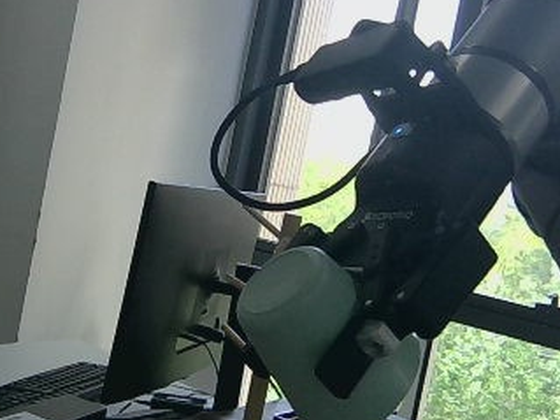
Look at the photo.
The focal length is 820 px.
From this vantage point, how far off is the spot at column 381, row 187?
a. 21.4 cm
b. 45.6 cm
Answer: b.
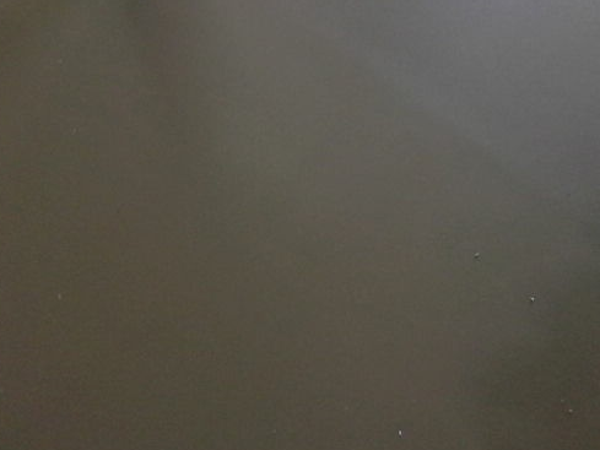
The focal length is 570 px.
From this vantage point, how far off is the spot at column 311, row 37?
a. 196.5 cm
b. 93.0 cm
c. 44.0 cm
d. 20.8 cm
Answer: c.
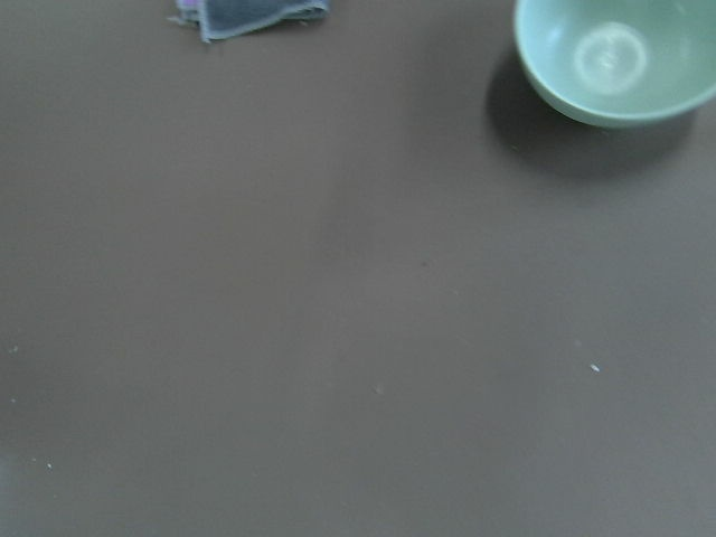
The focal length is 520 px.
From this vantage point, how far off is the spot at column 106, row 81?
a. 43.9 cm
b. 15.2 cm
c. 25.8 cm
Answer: a.
